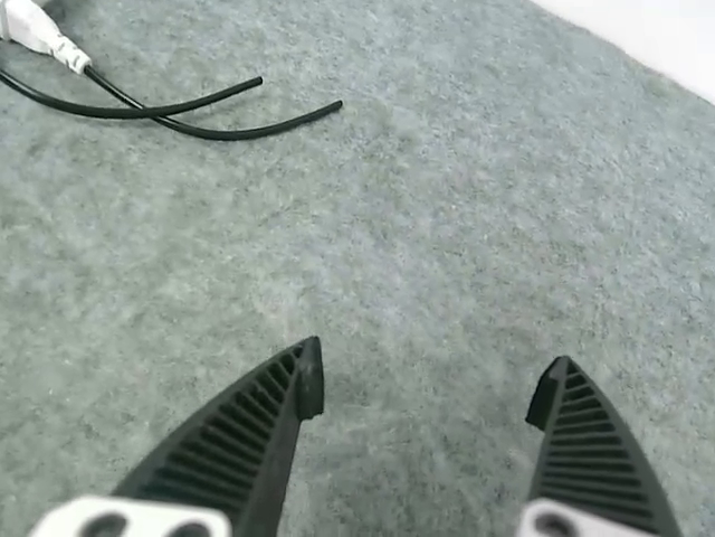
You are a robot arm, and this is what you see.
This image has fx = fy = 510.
- What is the distance between the camera and pixel x=227, y=459?
- I'd estimate 9.0 cm.
- Determine whether pixel x=649, y=258 or pixel x=143, y=241 is closer to the camera.
- Pixel x=143, y=241 is in front.
- So how far away from us is pixel x=332, y=460 in this picture?
- Estimated at 18.3 cm.
